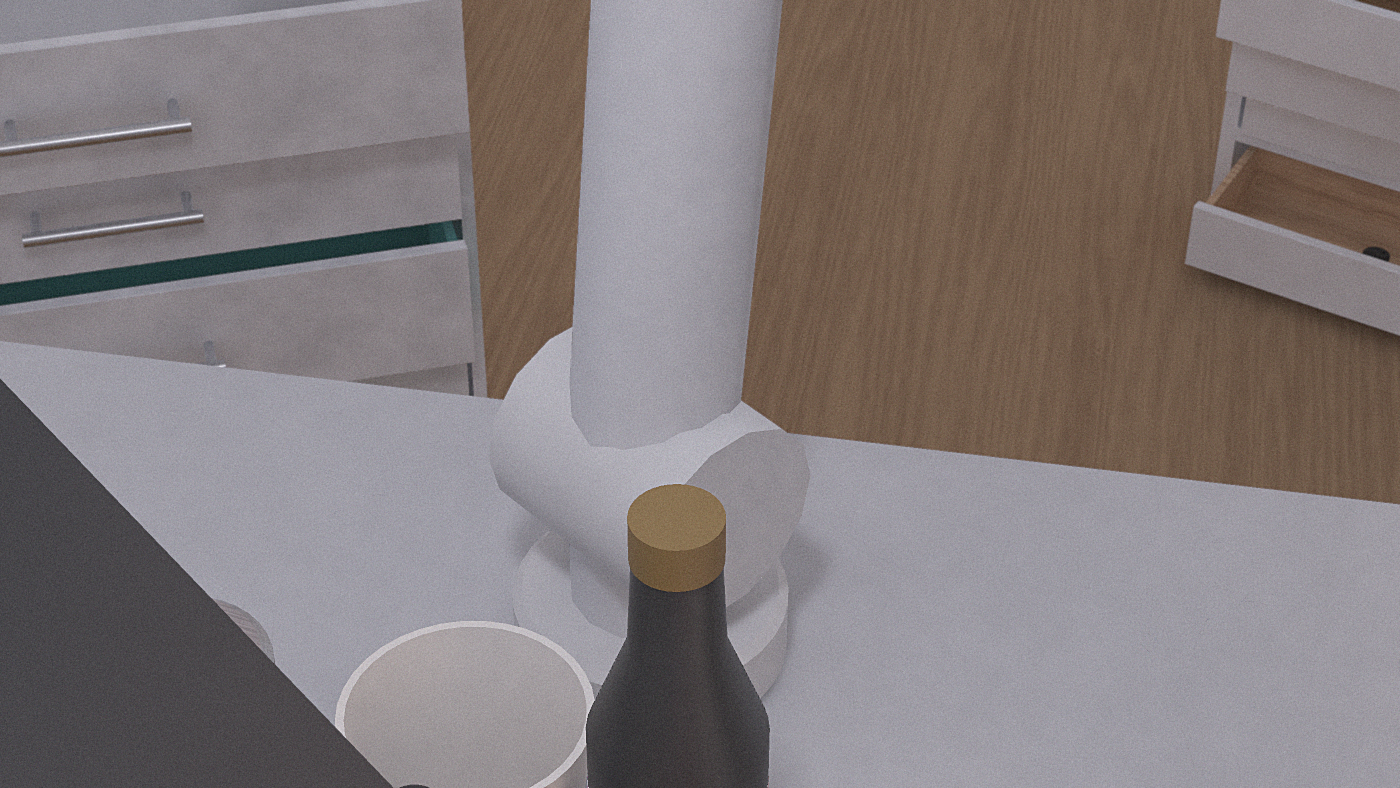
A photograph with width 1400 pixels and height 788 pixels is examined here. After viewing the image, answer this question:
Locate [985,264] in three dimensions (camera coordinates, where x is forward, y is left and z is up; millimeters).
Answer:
(2655, -292, 132)

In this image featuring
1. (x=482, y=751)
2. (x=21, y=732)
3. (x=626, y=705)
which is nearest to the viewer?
(x=21, y=732)

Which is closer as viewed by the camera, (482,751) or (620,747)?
(620,747)

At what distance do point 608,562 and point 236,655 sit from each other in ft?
1.17

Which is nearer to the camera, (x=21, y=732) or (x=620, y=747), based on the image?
(x=21, y=732)

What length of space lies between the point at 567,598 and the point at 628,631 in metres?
0.23

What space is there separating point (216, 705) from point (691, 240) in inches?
13.26

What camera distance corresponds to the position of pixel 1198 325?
2.58m

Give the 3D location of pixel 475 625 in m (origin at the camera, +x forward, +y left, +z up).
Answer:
(0.923, 0.080, -0.082)

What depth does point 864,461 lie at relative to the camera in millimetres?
1158

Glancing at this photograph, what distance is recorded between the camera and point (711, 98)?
2.878ft

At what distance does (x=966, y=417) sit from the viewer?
2.47 m

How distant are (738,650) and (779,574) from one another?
4.7 cm

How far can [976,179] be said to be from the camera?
9.091 feet

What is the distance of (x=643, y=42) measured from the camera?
86.6 centimetres

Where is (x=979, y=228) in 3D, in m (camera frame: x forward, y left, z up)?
(2.703, -0.291, 0.172)

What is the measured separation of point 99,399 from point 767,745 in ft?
1.55

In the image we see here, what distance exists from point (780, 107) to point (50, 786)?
2327mm

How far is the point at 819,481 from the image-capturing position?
3.766 feet

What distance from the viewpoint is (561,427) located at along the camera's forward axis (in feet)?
3.22

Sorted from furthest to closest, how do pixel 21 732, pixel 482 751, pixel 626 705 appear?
1. pixel 482 751
2. pixel 626 705
3. pixel 21 732

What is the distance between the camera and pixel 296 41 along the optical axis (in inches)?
71.25
